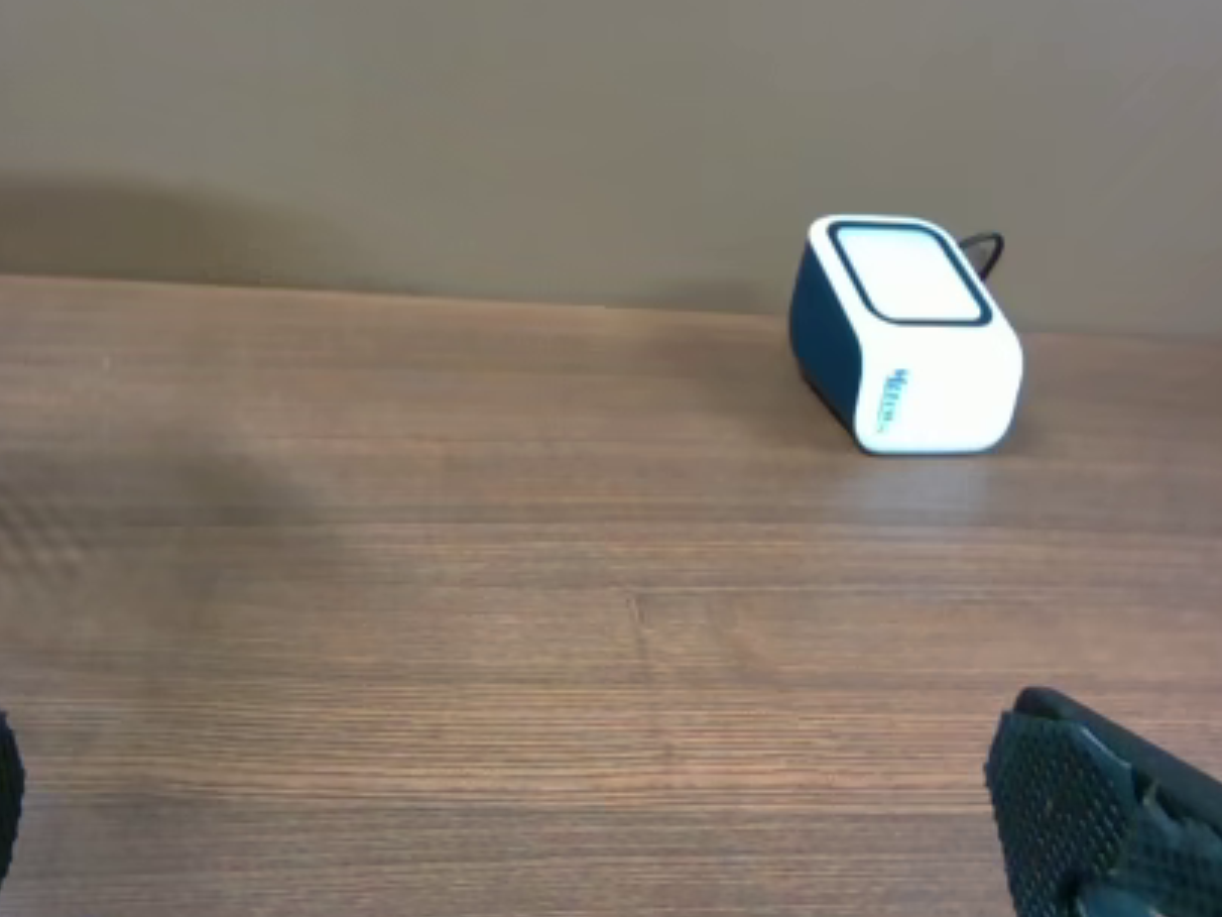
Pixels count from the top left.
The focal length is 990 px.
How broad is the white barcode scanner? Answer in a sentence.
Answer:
A gripper closing on the white barcode scanner needs an opening of about 11.3 centimeters.
